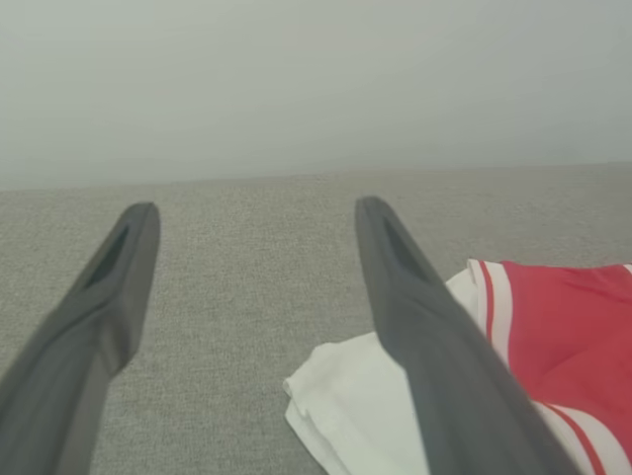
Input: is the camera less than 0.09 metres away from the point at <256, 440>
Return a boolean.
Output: False
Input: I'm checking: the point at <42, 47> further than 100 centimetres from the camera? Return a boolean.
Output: False
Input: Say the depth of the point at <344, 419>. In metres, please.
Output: 0.228
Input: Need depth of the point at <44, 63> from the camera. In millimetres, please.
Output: 491
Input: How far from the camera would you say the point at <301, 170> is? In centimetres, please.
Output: 62.6
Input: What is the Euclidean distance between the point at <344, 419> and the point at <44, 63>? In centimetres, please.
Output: 48.1
